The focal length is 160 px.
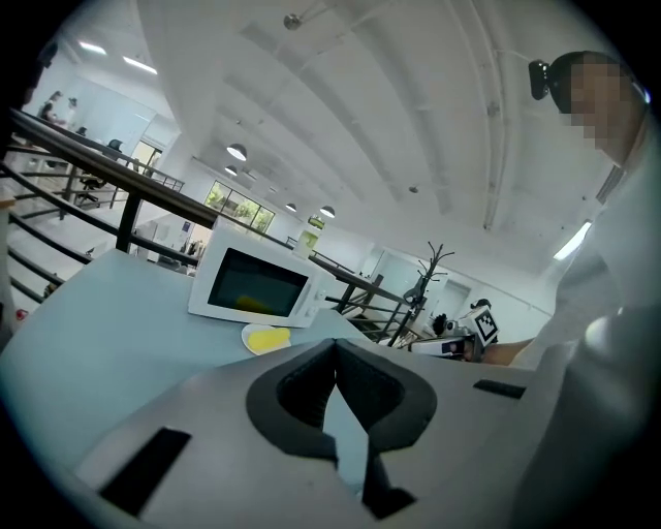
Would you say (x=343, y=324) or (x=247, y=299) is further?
(x=343, y=324)

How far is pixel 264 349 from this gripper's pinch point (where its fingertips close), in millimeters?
368

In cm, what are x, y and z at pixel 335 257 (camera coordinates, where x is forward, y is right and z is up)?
(569.9, 14.5, 19.4)

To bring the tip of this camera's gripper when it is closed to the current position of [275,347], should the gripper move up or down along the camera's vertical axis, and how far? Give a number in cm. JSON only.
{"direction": "down", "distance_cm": 19.2}

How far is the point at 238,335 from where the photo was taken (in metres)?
0.375

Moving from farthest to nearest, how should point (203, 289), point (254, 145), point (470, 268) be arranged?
point (254, 145) > point (470, 268) > point (203, 289)

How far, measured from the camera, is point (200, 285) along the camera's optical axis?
320 mm

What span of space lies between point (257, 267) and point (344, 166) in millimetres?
4477

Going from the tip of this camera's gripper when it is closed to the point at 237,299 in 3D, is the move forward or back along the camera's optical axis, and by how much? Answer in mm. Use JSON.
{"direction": "forward", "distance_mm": 284}

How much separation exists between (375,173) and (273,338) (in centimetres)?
433.3

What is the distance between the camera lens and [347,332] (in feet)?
2.582

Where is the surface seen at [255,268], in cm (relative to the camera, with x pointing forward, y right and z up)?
(40.4, -20.8, -1.4)

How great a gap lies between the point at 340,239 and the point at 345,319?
16.343 ft

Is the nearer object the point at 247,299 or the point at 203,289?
the point at 203,289

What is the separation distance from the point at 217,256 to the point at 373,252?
220.95 inches

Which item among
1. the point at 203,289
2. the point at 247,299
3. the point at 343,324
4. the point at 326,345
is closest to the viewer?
the point at 326,345

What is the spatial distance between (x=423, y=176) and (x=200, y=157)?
728.6 centimetres

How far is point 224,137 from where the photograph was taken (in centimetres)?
361.0

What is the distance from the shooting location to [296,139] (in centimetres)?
343.5

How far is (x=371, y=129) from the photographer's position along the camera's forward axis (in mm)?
2542

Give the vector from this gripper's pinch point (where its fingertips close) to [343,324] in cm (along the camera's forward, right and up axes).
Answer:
(75.8, 6.3, -30.7)

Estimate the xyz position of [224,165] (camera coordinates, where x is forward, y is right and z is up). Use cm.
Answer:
(480.1, -415.8, 380.3)

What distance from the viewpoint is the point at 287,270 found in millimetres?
467

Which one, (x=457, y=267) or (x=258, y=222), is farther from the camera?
(x=258, y=222)

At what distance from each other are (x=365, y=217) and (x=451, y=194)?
286.2cm

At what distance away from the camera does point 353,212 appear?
18.034 feet

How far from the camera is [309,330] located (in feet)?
2.047
